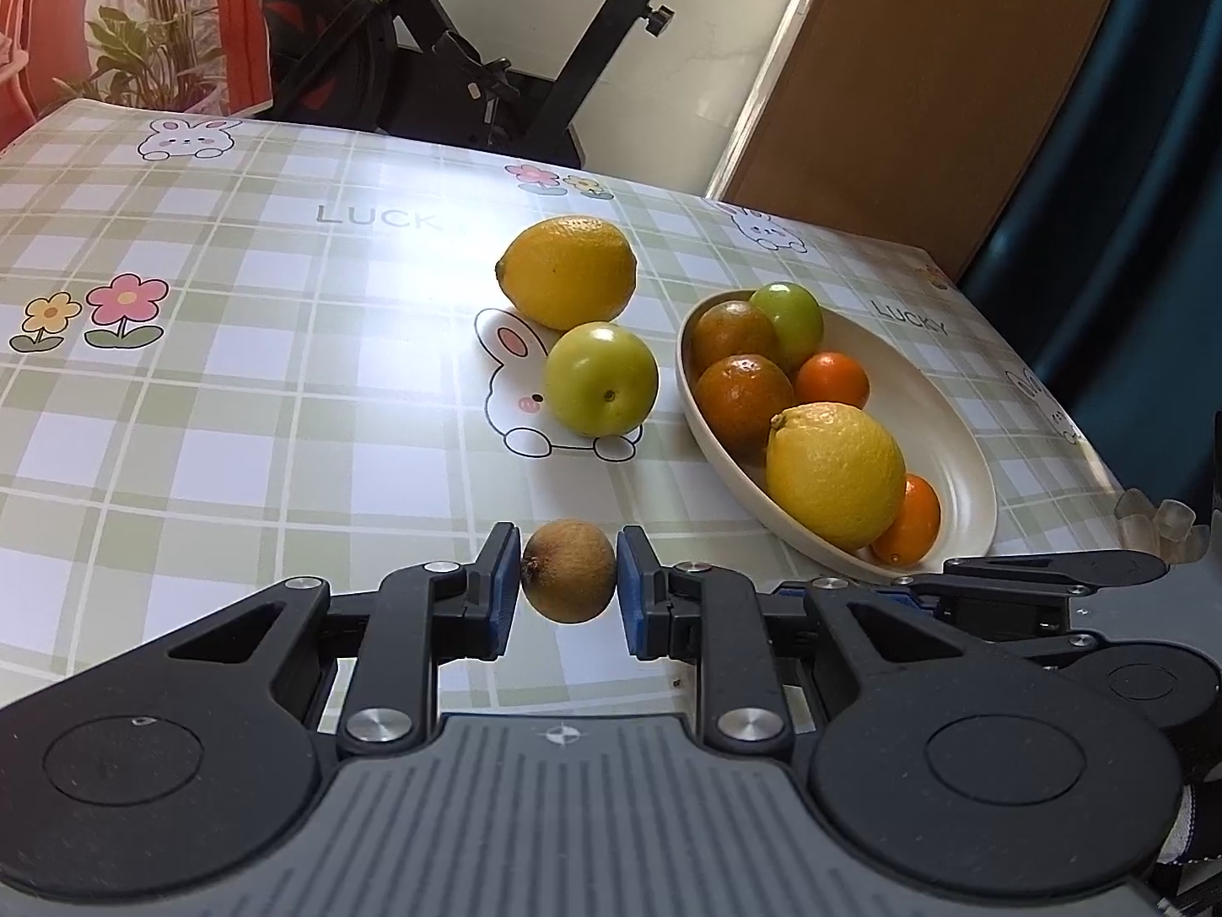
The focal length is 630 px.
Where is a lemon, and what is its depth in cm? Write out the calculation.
Location: (569, 271)
Opposite edges: (501, 287), (634, 257)
Size in the image = √((634 − 501)² + (287 − 257)²) = 136 px
True size ≈ 6.2 cm
Depth = focal length × true size / size in the image = 630 × 6.2 / 136 = 28.7 cm
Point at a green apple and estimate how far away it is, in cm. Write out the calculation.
Location: (602, 370)
Opposite edges: (544, 380), (658, 380)
Size in the image = 658 − 544 = 114 px
True size ≈ 4.4 cm
Depth = focal length × true size / size in the image = 630 × 4.4 / 114 = 24.3 cm
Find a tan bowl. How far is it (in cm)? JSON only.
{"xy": [939, 450], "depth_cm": 31.3}
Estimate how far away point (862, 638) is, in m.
0.075
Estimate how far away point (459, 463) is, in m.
0.229
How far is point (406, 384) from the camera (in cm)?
25.0
